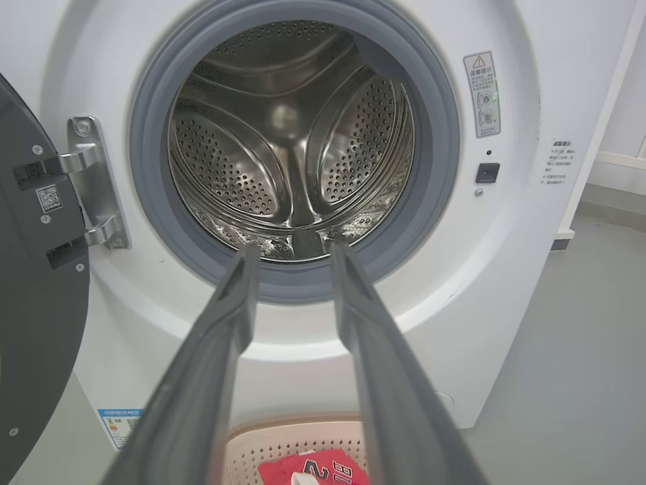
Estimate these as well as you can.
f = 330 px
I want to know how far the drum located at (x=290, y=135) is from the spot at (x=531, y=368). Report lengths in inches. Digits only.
28.5
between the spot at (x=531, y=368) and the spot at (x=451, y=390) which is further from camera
spot at (x=531, y=368)
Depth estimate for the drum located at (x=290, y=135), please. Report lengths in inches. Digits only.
27.7
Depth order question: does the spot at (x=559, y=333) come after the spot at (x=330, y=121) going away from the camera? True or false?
True
